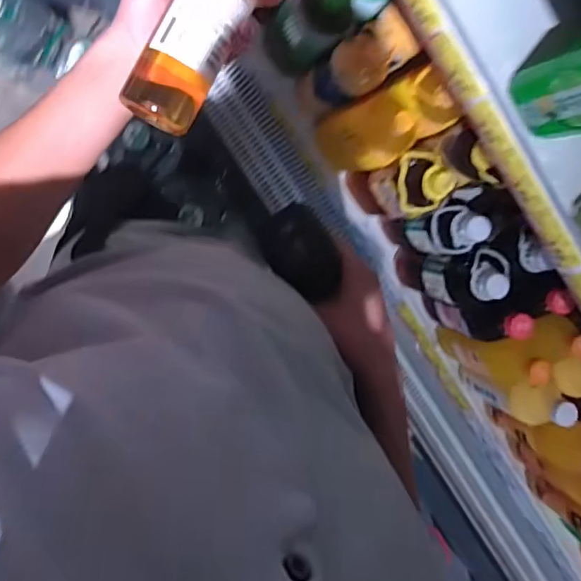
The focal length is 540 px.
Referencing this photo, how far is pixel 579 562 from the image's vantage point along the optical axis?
139.3cm

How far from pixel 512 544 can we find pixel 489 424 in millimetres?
374

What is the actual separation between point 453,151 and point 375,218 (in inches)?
10.51

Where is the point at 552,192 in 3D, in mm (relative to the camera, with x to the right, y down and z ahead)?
(326, -127, 684)

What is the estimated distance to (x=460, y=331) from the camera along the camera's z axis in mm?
1055

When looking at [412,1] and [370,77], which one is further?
[370,77]

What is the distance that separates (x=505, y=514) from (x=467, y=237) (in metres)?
0.839

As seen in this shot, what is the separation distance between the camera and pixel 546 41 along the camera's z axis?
67.3 cm

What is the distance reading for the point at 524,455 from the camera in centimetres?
124.7

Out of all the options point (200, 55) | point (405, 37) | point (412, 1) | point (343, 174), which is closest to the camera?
point (200, 55)

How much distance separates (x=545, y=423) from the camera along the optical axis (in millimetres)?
1039

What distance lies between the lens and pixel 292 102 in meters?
1.043

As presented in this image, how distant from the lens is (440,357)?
1214 mm

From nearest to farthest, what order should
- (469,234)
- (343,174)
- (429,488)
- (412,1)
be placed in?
(412,1) < (469,234) < (343,174) < (429,488)

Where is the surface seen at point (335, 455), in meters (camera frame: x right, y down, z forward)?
(0.024, 0.088, 0.316)

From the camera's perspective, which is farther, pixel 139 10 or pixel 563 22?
pixel 563 22

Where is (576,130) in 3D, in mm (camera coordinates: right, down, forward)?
(306, -176, 580)

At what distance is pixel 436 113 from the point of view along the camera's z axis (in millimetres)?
815

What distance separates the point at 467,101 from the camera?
0.672 meters

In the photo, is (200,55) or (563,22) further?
(563,22)

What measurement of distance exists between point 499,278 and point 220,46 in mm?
638

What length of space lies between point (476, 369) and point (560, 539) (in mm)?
575

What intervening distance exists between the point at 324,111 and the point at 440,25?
15.41 inches
